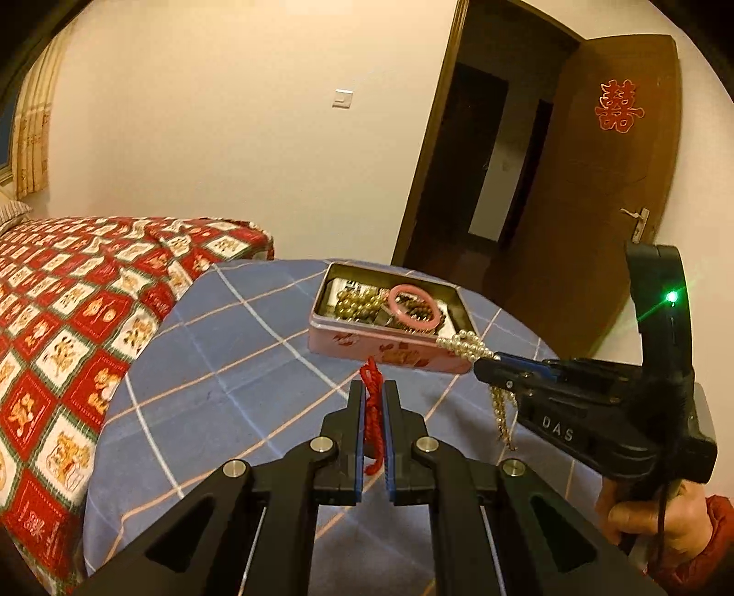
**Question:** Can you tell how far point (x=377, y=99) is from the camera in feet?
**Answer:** 3.5 feet

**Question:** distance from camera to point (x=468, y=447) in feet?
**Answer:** 0.8 feet

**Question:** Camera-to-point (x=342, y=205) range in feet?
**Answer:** 4.5 feet

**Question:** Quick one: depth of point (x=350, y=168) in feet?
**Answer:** 4.2 feet

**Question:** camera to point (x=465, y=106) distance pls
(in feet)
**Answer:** 7.3 feet

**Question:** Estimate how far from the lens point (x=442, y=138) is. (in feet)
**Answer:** 8.0 feet

